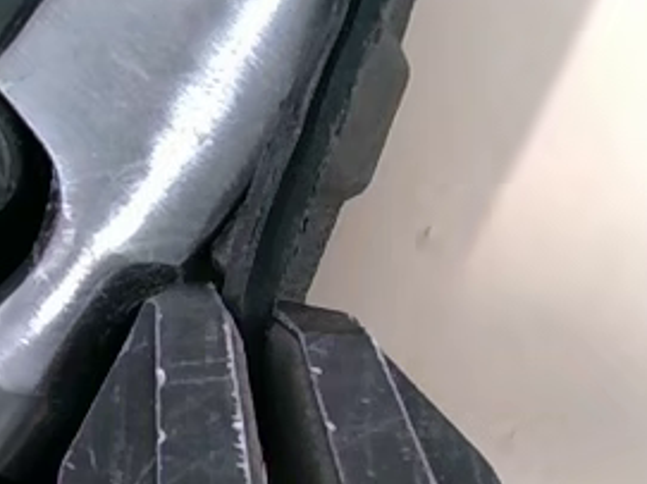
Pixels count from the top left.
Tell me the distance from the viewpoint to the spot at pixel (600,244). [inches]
approx. 5.1 inches

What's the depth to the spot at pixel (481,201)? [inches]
approx. 5.2 inches

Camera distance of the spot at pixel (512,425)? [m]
approx. 0.127 meters

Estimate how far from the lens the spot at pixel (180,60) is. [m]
approx. 0.105 meters

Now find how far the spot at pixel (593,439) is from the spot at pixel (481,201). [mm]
approx. 34 millimeters

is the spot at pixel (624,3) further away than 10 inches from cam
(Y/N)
N

